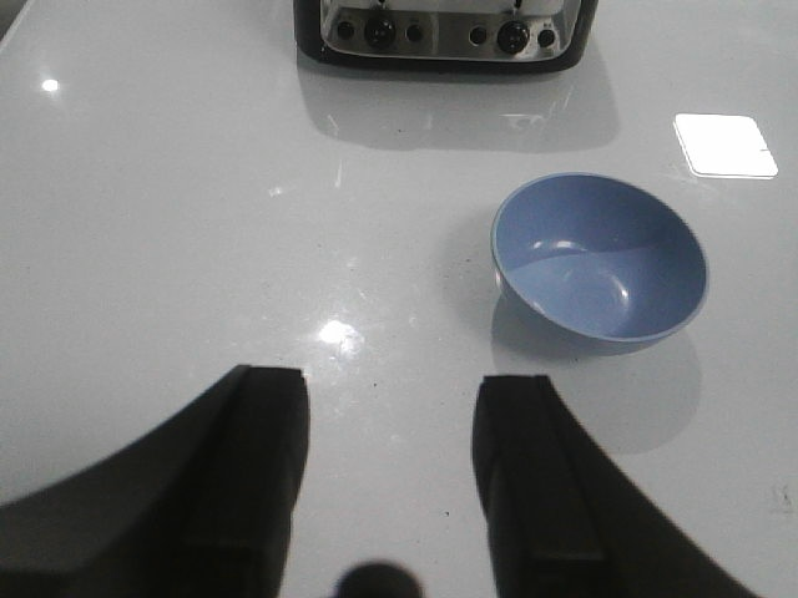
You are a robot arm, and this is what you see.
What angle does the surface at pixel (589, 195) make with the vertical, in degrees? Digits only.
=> 26
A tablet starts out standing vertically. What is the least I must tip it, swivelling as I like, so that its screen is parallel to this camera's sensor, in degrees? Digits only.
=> 56
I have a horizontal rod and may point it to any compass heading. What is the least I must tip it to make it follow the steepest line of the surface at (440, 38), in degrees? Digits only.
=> 69
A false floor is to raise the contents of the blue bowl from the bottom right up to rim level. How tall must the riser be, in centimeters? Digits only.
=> 5.5
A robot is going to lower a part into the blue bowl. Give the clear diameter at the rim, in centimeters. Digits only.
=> 12.8
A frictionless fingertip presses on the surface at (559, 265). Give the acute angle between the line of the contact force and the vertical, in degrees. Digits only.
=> 13
